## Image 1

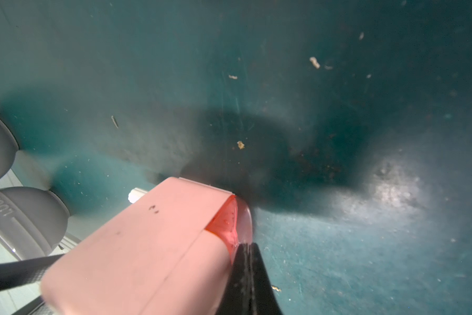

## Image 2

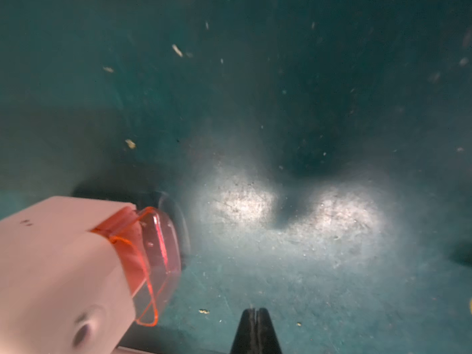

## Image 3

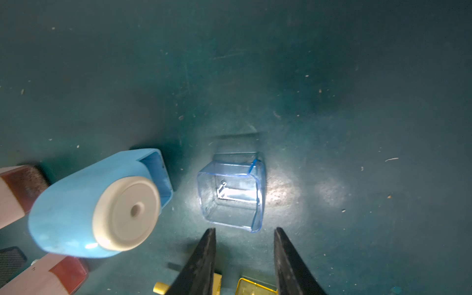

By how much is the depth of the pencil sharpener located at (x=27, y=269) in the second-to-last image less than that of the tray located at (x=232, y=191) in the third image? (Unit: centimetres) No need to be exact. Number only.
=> 9
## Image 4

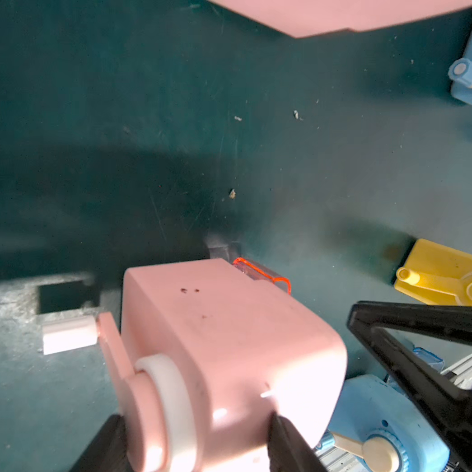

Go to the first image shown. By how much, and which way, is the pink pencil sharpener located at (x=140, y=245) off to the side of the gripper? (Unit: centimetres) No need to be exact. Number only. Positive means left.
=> 5
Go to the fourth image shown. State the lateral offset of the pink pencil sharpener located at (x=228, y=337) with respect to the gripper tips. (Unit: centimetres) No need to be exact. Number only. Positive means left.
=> -1
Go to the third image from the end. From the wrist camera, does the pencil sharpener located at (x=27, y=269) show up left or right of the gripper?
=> left
